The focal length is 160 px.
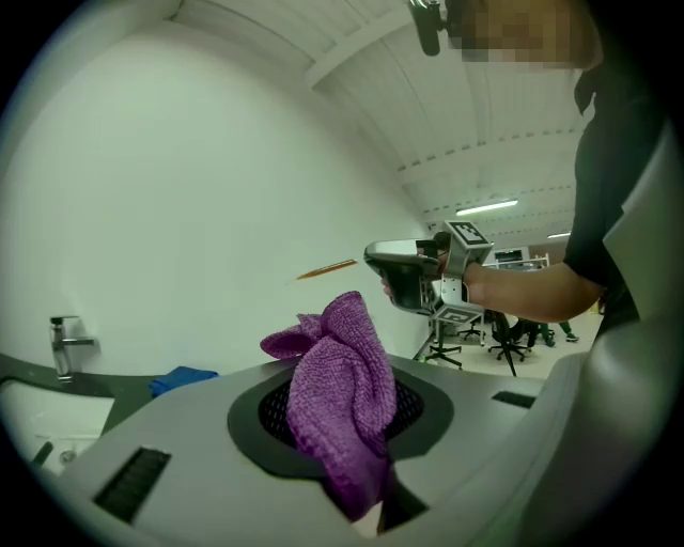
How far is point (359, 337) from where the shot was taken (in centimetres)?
7.7

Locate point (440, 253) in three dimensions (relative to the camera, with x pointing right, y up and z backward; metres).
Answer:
(0.153, 0.030, -0.228)

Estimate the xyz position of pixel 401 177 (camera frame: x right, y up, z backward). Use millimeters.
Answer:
(1012, 1638, -2460)

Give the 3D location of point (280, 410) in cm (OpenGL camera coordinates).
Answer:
(-2.9, -6.6, -6.0)

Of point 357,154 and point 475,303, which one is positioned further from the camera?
point 357,154

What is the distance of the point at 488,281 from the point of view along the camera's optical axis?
0.191 m

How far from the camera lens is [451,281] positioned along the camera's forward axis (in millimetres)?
206

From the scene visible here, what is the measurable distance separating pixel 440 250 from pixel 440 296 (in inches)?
2.94

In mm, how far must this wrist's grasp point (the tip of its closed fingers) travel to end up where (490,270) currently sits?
241

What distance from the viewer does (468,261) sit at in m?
0.205

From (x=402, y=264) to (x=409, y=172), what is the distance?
114.88 inches

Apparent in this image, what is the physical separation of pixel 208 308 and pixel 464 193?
404.4cm

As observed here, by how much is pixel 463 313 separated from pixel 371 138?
2520mm

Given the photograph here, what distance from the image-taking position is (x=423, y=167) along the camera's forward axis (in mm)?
2235

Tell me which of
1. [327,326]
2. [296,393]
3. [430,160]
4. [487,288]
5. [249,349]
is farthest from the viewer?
[430,160]

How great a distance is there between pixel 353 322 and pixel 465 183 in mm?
3638

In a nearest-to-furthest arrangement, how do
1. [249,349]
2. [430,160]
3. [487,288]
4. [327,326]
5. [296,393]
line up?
1. [296,393]
2. [327,326]
3. [487,288]
4. [249,349]
5. [430,160]

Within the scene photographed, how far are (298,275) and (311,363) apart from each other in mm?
731

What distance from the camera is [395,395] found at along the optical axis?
0.064 m

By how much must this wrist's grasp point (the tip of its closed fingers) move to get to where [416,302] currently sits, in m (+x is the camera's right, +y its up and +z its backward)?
(0.112, 0.004, -0.137)

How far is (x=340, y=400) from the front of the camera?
0.199 ft

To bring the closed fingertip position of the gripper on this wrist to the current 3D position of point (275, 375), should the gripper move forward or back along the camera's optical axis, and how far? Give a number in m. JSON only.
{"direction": "back", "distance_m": 0.039}

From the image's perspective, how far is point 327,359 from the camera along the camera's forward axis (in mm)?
70

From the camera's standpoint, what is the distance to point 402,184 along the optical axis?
250.4 cm

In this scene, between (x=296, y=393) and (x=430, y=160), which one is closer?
(x=296, y=393)

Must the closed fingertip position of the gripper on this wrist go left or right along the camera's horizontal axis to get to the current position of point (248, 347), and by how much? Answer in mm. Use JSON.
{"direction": "left", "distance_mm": 367}

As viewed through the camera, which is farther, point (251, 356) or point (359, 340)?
point (251, 356)
